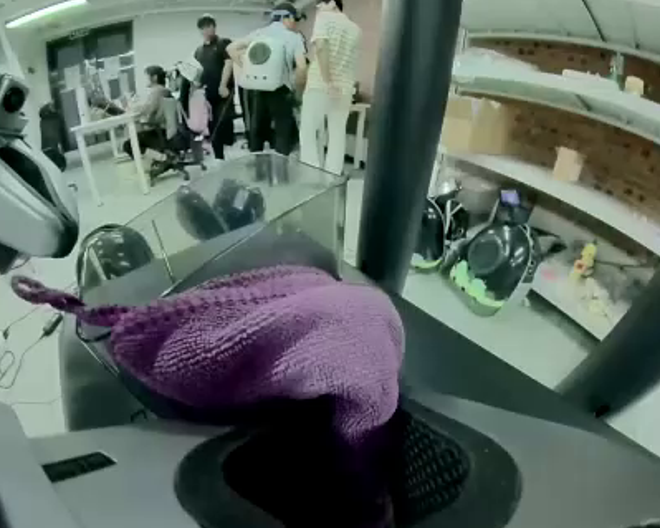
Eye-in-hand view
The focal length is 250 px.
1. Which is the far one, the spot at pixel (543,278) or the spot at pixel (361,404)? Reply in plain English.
Checking the spot at pixel (543,278) against the spot at pixel (361,404), the farther from the camera turns out to be the spot at pixel (543,278).
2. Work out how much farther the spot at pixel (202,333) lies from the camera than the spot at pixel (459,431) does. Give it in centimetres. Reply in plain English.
Behind the spot at pixel (459,431), at a greater camera distance, sits the spot at pixel (202,333), by 2.2 centimetres.
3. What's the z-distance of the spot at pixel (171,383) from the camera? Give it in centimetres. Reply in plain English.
The distance between the lens and the spot at pixel (171,383) is 8.0 centimetres.
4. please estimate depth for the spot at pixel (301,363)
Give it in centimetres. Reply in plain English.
The camera sees the spot at pixel (301,363) at a depth of 7.8 centimetres.
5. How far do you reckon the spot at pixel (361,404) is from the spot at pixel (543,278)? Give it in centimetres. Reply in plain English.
The real-world distance between the spot at pixel (361,404) and the spot at pixel (543,278) is approximately 130.0 centimetres.
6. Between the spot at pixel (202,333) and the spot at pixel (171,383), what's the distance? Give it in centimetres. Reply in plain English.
The actual distance between the spot at pixel (202,333) and the spot at pixel (171,383) is close to 2.4 centimetres.
